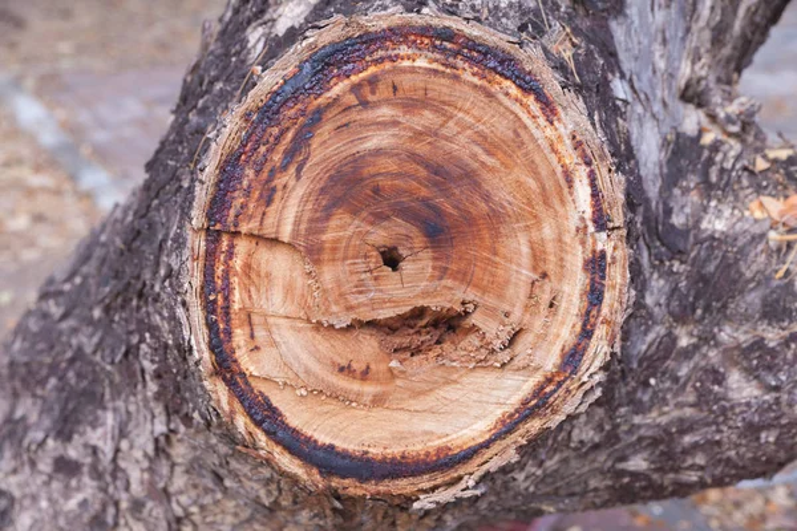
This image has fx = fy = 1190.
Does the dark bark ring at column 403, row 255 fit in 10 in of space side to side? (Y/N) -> Y
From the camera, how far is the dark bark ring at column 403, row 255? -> 21.3 in
